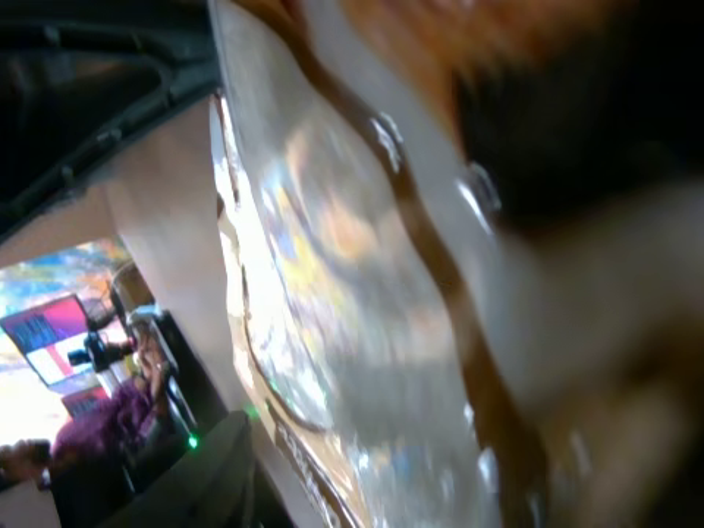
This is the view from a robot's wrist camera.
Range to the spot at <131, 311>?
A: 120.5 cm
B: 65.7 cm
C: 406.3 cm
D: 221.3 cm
D
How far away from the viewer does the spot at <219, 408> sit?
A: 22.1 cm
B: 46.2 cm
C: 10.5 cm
B
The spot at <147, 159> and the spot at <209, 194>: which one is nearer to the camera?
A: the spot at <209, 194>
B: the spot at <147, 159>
A
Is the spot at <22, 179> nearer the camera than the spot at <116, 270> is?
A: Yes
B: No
A
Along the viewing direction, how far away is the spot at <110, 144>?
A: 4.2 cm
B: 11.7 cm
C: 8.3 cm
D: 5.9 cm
B
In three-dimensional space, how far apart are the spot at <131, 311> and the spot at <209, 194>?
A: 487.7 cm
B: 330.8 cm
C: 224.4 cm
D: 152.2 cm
C
